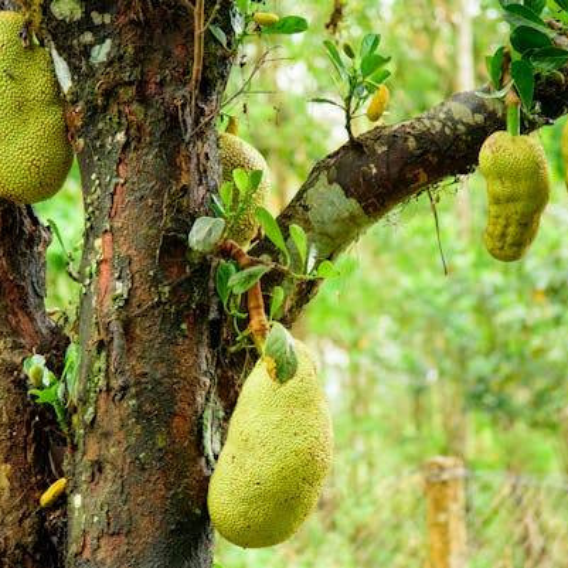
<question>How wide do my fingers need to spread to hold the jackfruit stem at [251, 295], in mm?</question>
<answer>Around 27 mm across.</answer>
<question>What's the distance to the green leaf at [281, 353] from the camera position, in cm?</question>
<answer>It's roughly 254.9 cm from the lens.</answer>
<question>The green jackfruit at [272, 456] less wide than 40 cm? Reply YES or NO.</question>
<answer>YES</answer>
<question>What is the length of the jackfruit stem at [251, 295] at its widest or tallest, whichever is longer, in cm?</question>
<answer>Approximately 20.8 cm.</answer>
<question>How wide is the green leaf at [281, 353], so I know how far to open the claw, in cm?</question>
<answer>About 5.4 cm.</answer>
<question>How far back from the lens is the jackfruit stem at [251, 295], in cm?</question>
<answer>271.1 cm, roughly.</answer>
